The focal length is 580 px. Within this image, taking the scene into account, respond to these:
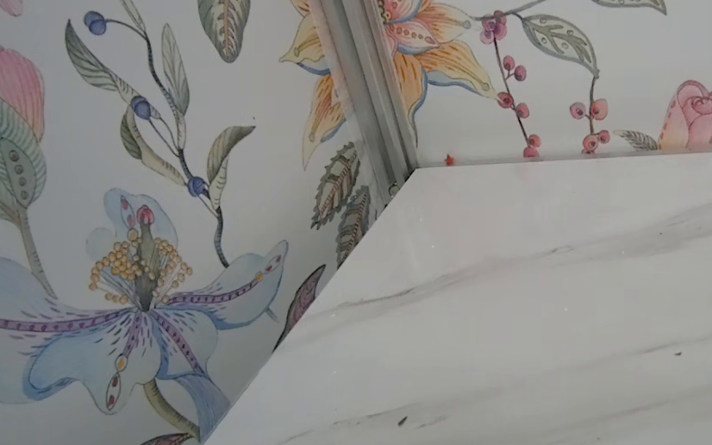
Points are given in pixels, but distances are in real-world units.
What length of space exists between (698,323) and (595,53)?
0.257 metres

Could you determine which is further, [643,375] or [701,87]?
[701,87]

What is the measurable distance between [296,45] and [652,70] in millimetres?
293

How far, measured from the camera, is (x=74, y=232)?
1.149 feet

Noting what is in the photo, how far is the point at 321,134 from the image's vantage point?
52.0 cm

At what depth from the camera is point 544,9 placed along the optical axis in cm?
45.6

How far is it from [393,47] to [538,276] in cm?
27.4

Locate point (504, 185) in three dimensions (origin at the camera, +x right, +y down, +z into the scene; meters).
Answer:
(0.123, -0.028, 0.458)

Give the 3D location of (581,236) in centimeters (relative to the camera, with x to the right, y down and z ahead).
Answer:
(15.2, 0.9, 36.7)

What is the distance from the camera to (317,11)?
20.20 inches

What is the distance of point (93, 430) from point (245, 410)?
0.081m

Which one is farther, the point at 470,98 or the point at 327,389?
the point at 470,98

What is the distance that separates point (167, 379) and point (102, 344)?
4.9 centimetres

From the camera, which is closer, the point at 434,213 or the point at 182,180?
the point at 182,180

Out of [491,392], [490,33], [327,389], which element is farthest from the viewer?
[490,33]

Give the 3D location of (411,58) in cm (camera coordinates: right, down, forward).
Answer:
(5.5, -14.2, 53.6)

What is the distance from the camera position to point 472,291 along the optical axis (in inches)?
14.18

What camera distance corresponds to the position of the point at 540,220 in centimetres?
40.0

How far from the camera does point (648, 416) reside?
0.240 meters

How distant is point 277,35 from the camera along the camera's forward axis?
1.557 feet

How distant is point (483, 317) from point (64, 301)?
8.84 inches

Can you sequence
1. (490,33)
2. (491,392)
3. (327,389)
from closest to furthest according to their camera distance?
(491,392), (327,389), (490,33)

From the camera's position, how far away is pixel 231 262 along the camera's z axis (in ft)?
1.435
